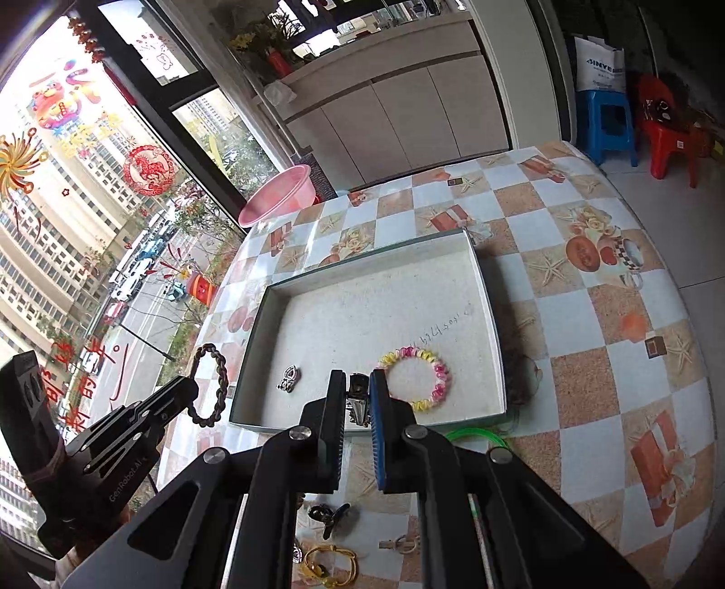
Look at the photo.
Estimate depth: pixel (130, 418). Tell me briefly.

Roughly 0.148 metres from the viewpoint.

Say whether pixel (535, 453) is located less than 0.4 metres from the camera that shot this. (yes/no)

Yes.

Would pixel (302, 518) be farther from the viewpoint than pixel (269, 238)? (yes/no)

No.

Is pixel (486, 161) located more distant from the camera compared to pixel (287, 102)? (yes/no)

No.

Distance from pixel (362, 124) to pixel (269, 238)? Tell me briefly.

It comes to 1.071 metres.

